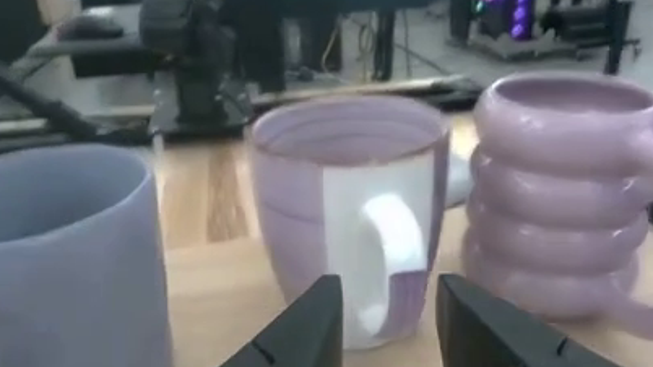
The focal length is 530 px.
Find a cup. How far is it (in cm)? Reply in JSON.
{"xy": [341, 200], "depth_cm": 19.4}
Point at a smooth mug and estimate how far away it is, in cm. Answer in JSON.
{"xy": [23, 242], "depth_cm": 15.8}
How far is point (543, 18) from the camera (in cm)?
408.7
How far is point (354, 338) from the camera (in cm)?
23.9
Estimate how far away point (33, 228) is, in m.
0.23
